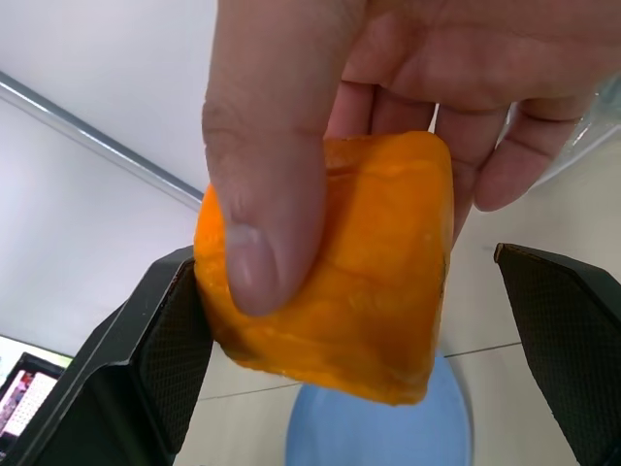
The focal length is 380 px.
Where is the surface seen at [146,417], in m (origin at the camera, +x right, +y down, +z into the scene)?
(-0.026, 0.030, 0.062)

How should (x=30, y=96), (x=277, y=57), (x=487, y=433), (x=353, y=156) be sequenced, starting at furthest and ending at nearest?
(x=30, y=96) → (x=487, y=433) → (x=353, y=156) → (x=277, y=57)

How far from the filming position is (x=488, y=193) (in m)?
0.13

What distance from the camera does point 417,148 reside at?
3.17 inches

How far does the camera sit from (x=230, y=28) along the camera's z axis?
0.06 metres

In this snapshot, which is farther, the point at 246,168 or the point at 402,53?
the point at 402,53

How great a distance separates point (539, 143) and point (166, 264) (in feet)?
0.38

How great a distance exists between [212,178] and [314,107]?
0.069 feet

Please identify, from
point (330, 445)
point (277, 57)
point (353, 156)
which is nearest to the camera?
point (277, 57)

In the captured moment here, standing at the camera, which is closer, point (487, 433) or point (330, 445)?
point (487, 433)

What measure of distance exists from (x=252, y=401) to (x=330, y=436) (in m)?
0.17

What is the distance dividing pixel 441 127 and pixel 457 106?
15mm

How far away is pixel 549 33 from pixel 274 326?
0.271ft

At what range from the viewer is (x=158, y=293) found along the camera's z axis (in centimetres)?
6.8

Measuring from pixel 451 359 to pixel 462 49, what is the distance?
27.3 centimetres

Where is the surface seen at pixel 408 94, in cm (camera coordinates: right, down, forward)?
(3.0, -3.9, 10.9)

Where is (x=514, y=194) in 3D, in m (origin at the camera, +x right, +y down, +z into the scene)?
(0.072, -0.013, 0.131)

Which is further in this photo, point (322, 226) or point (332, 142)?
point (332, 142)

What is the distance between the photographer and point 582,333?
68mm

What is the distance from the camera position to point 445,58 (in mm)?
91

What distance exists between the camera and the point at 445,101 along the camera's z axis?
106mm

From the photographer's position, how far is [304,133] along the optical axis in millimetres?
63

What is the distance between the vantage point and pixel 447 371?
0.30m
